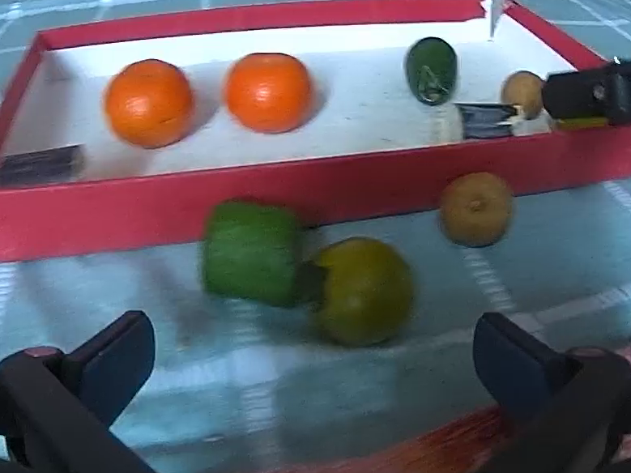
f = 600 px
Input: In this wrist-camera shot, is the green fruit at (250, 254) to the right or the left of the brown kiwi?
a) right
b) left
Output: b) left
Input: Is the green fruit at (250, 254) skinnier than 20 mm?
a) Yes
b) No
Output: b) No
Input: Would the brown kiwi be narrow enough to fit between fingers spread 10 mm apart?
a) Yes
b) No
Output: b) No
